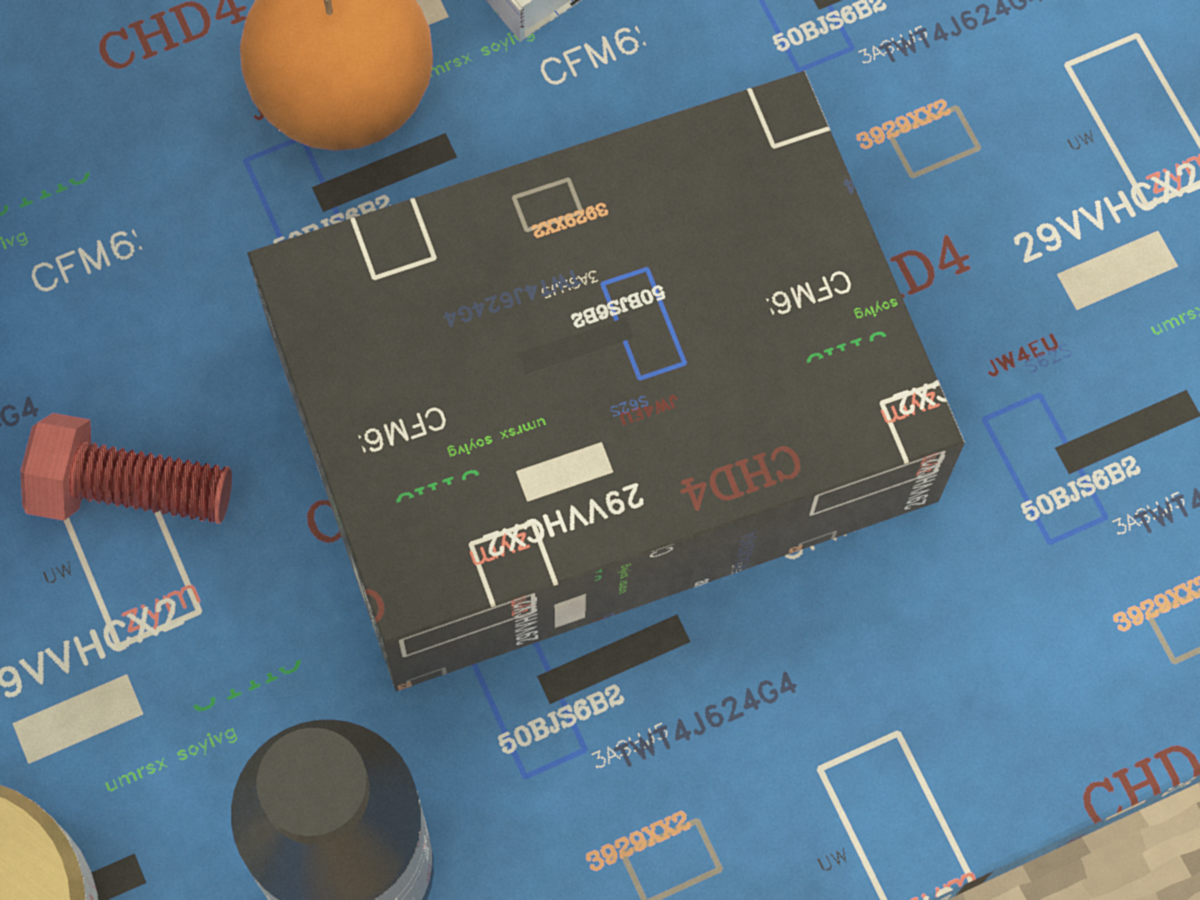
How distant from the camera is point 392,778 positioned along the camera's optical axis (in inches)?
29.84

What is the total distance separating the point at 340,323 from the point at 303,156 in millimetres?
111

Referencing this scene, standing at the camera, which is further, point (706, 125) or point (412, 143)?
point (412, 143)

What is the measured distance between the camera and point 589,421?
84.1 centimetres

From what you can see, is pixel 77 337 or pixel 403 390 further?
pixel 77 337

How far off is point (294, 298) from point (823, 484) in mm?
180

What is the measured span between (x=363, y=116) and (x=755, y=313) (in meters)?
0.154

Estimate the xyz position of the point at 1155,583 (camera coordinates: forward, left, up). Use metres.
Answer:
(0.892, -0.187, -0.045)

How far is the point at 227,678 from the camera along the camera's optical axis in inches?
34.54

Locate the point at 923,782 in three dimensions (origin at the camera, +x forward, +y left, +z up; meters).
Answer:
(0.869, -0.106, -0.109)

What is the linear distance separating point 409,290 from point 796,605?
16.7 centimetres

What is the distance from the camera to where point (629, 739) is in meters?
0.873

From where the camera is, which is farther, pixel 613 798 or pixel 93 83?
pixel 93 83

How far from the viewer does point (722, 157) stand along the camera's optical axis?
2.856ft

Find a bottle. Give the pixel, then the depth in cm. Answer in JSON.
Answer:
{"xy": [331, 817], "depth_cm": 72.2}

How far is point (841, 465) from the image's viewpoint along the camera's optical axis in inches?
32.95

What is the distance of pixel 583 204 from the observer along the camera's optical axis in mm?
864

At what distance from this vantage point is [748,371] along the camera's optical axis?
847 mm
